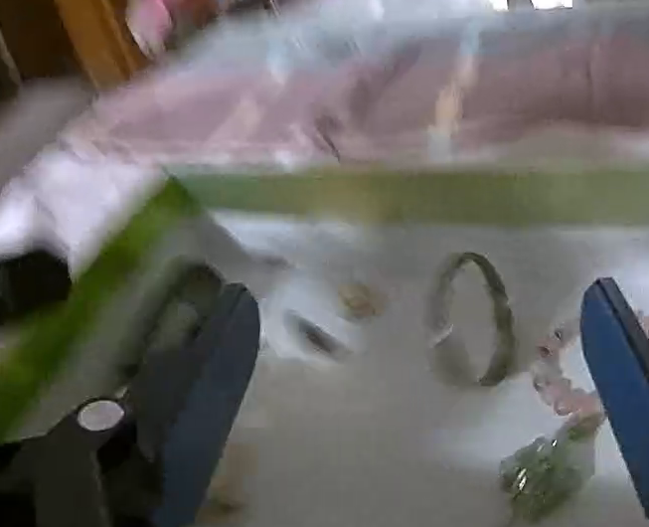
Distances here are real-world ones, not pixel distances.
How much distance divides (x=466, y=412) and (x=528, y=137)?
21.2 cm

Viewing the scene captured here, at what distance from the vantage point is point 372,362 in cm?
28.7

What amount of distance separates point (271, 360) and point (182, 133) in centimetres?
31.6

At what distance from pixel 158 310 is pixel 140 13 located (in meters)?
3.019

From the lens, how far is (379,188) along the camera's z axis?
0.952ft

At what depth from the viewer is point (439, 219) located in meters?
0.287

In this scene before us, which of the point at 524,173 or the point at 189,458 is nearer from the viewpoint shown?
the point at 189,458

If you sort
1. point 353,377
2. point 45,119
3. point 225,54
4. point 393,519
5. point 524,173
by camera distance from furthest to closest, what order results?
point 45,119
point 225,54
point 353,377
point 524,173
point 393,519

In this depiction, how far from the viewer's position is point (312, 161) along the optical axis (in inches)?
17.41

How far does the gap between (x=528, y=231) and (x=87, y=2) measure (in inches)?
129.21

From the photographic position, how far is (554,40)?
0.473m

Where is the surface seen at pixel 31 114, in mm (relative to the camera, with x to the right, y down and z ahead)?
(-1834, -810, 3394)

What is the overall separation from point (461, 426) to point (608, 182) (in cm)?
12.0

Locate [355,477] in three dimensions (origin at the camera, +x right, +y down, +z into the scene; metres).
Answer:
(0.010, 0.090, 0.246)

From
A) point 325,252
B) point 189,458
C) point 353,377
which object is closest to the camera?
point 189,458

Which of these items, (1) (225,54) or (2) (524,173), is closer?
(2) (524,173)

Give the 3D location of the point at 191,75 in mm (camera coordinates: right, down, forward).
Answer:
(-156, -207, 662)

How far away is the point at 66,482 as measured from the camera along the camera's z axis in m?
0.075

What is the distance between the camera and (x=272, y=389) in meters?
0.295

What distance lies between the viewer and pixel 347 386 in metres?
0.282

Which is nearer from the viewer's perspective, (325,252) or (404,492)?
(404,492)

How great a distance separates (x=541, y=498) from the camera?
210mm
